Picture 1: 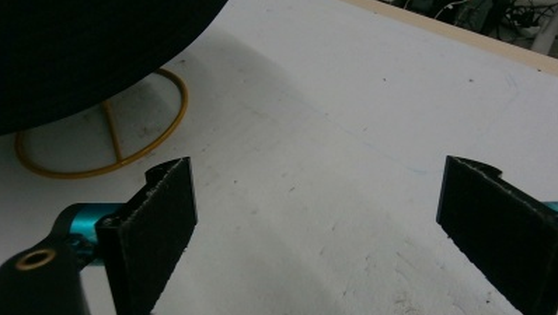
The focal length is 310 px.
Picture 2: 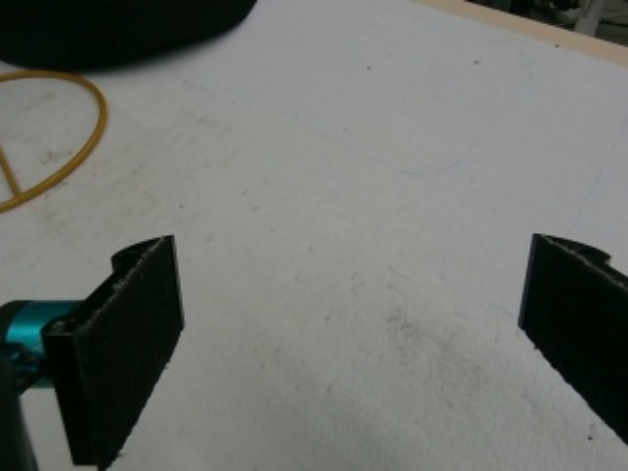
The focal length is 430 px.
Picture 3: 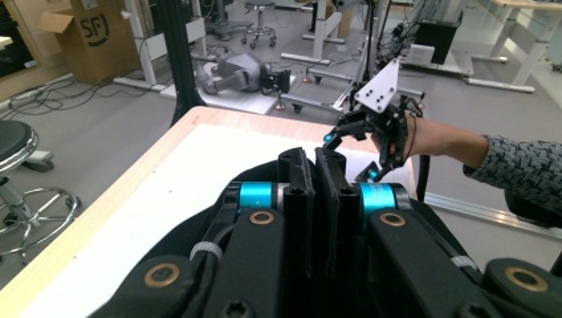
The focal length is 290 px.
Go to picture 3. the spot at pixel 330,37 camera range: 3.399 meters.
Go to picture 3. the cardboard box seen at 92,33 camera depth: 2.182 meters.
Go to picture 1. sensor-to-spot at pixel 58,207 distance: 0.235 meters.
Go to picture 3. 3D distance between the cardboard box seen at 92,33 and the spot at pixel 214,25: 1.613 meters.
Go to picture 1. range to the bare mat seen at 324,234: 0.203 meters.
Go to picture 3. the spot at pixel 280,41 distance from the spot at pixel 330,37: 0.599 meters.
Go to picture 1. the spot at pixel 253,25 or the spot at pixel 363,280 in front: The spot at pixel 363,280.
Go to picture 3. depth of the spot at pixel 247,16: 3.901 meters.
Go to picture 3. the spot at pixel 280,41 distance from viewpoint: 3.388 meters.
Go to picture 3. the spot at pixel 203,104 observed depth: 1.582 meters.
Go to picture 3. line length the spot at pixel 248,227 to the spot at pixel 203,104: 1.605 meters.
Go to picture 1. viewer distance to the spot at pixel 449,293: 0.173 meters.
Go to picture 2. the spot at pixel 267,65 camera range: 0.340 meters.
